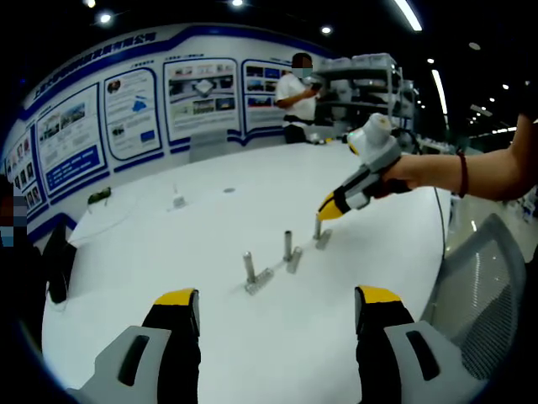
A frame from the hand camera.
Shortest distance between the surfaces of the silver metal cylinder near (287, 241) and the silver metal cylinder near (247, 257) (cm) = 6.3
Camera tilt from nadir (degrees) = 63
